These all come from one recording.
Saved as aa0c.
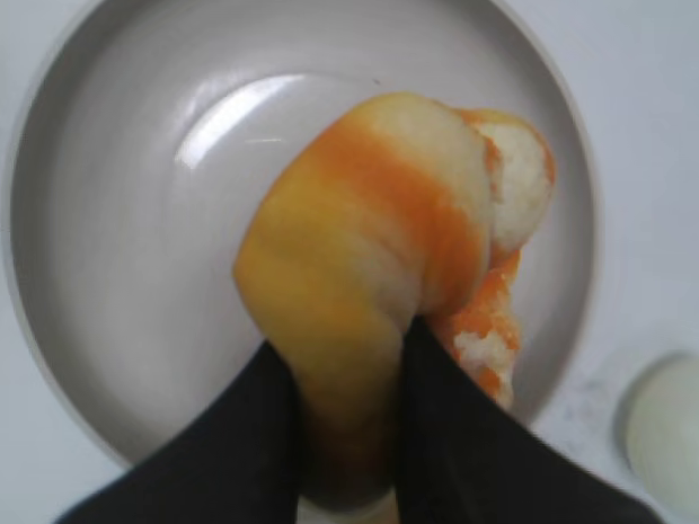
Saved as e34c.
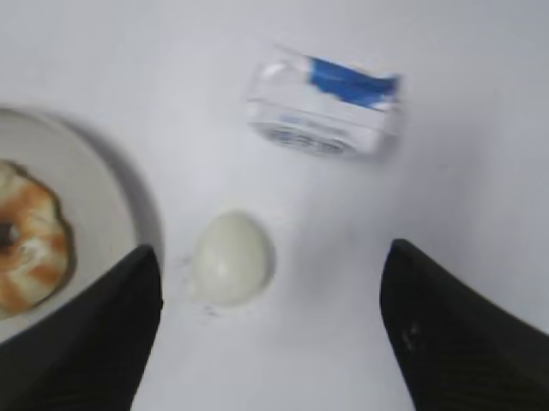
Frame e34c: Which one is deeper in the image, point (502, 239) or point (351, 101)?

Point (502, 239).

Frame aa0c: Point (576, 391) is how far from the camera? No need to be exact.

22 cm.

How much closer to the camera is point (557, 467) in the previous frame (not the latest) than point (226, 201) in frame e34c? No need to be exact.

22 cm.

